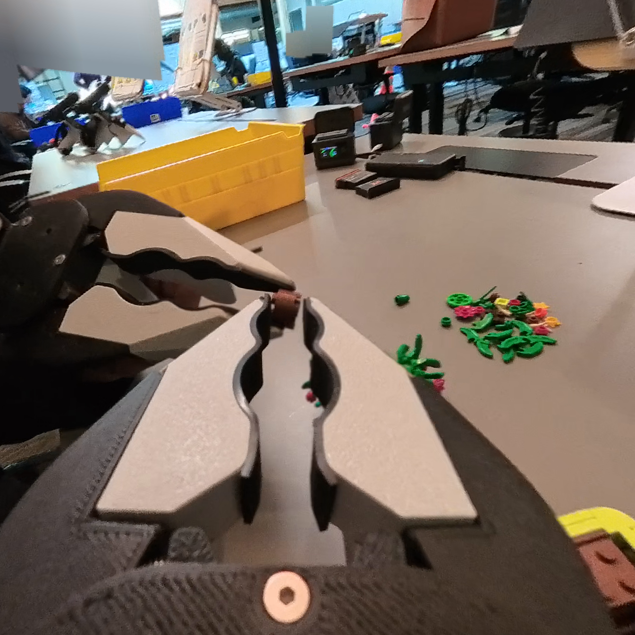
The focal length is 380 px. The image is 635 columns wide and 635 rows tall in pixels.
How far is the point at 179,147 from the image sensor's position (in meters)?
0.654

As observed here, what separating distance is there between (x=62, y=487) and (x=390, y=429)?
6.3 cm

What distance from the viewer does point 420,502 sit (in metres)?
0.066

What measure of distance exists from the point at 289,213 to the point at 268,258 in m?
0.143

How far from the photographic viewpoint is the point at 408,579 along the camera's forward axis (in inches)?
2.01

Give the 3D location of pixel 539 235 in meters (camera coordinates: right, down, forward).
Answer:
(0.210, -0.077, 0.387)

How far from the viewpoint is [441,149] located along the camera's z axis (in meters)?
0.711

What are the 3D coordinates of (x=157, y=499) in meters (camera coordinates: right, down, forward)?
(-0.028, 0.032, 0.062)

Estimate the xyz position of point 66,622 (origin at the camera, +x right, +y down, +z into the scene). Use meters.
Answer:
(-0.031, 0.038, 0.043)

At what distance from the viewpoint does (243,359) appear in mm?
97

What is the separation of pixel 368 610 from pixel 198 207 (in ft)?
1.749

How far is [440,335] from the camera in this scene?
28.4cm

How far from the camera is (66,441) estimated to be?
245mm

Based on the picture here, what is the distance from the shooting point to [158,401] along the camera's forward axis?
3.26 inches

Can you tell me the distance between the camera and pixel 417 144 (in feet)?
2.565
